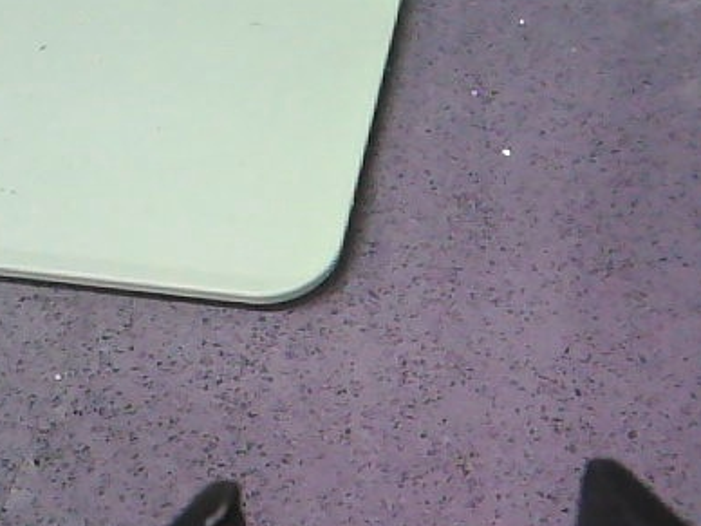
Quick one: the spot at (454, 93) or the spot at (436, 438), which is farther out from the camera? the spot at (454, 93)
Which of the spot at (483, 299) and the spot at (387, 18) is at the greater distance from the camera? the spot at (387, 18)
From this vantage point, how far off is the spot at (604, 472)? about 10.8 centimetres
How far is the spot at (355, 161) from where the picture was taken? about 44.0 centimetres
Depth of the spot at (13, 447) from the viewer? about 35.9 centimetres
Any idea how far the spot at (604, 472) is from the spot at (454, 93)? about 39.4 centimetres
Report the point-to-point distance between the spot at (355, 161) and the spot at (13, 447). about 19.9 centimetres
